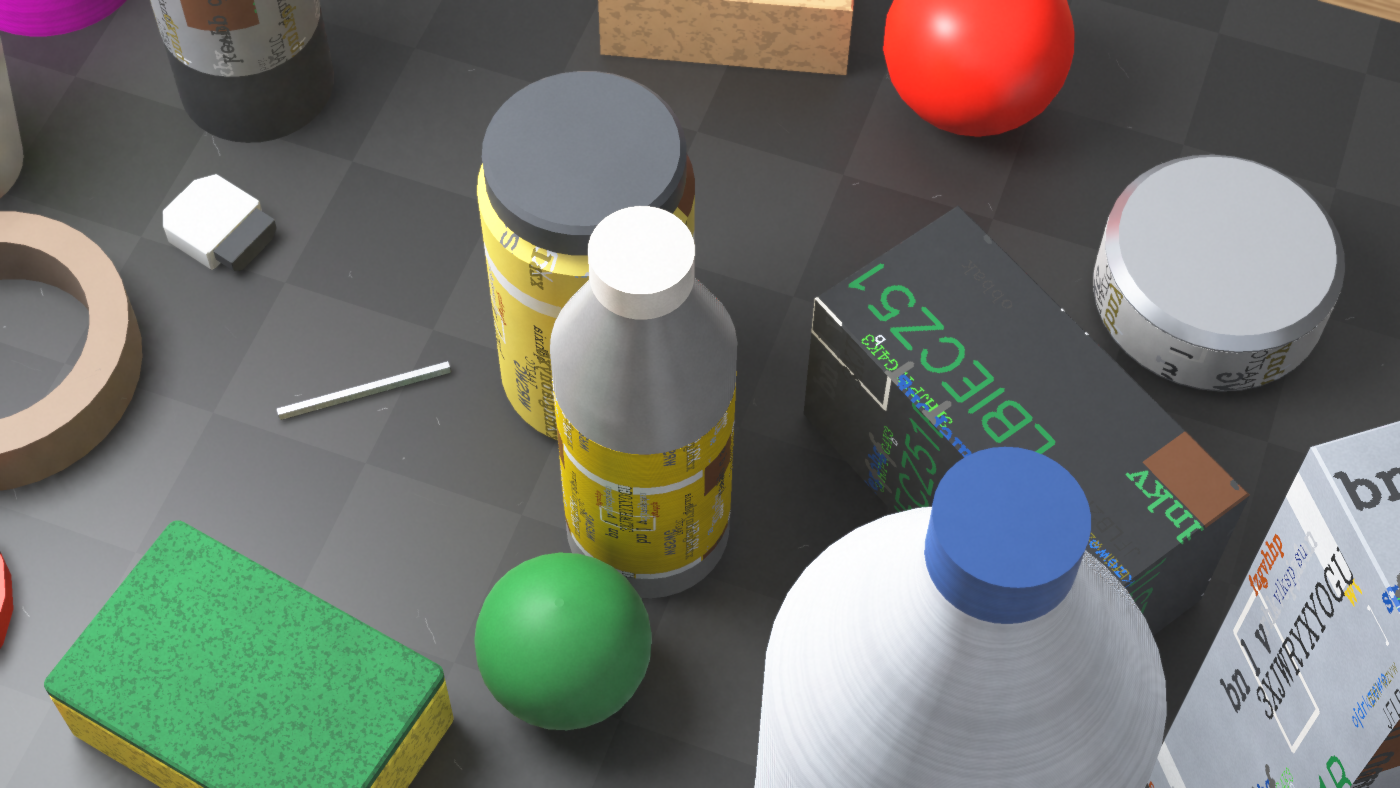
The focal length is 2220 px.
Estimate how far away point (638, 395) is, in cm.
64.6
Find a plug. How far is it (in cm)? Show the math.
Position in the image: (218, 224)
Opposite edges: (177, 198), (259, 251)
Span in pixels = √((259 − 177)² + (251 − 198)²) = 98 px
True span ≈ 3.8 cm
Distance = focal length × true span / span in pixels = 2220 × 3.8 / 98 = 86.1 cm
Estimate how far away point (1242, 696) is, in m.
0.62
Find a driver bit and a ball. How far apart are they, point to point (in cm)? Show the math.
Driver bit: at (363, 390), depth ≈ 78.8 cm
Ball: at (563, 641), depth ≈ 68.4 cm
Gap across the image ≈ 11.0 cm
Depth gap = 78.8 − 68.4 = 10.4 cm
Distance = √(gap across the image² + depth gap²) = √(11.0² + 10.4²) = 15.1 cm
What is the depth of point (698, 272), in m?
0.82
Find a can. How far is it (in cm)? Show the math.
Position in the image: (1218, 272)
Opposite edges: (1106, 225), (1327, 320)
Span in pixels = √((1327 − 1106)² + (320 − 225)²) = 241 px
True span ≈ 8.4 cm
Distance = focal length × true span / span in pixels = 2220 × 8.4 / 241 = 77.4 cm
